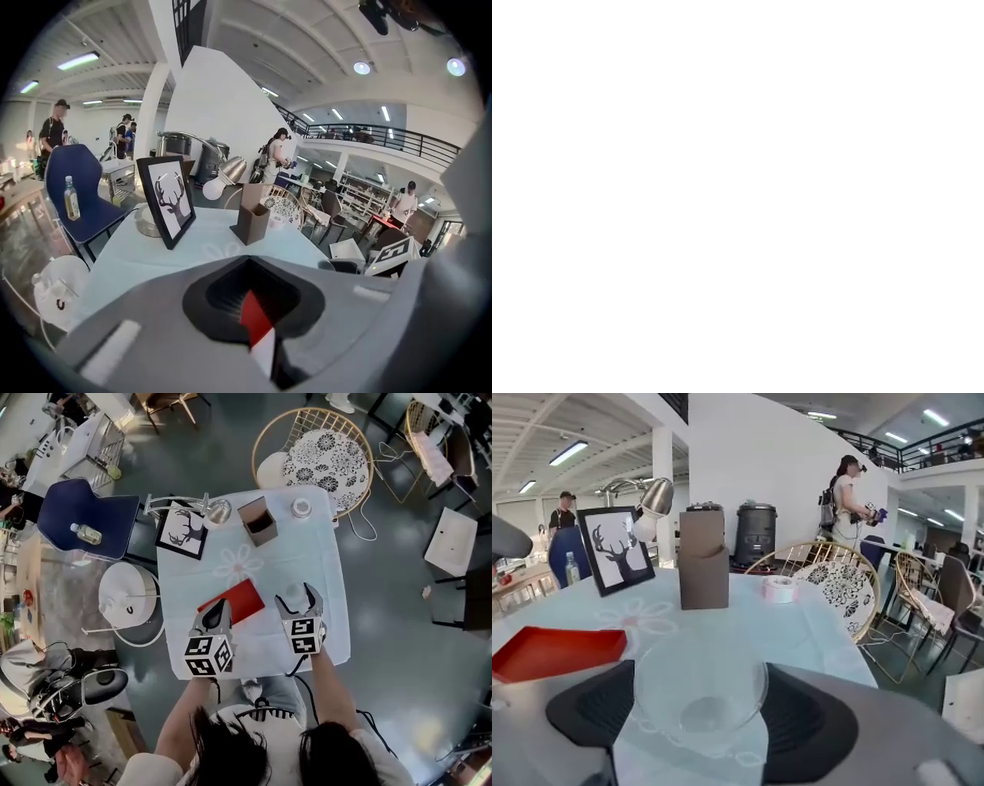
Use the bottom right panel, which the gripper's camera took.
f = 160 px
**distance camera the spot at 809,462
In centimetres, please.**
I'd estimate 232.0 centimetres.

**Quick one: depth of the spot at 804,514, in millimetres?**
2639 millimetres, roughly.

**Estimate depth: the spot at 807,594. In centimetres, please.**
I'd estimate 34.8 centimetres.

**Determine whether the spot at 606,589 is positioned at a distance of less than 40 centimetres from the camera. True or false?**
true

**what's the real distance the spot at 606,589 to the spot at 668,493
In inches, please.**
They're about 9.4 inches apart.

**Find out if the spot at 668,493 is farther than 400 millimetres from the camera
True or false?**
false

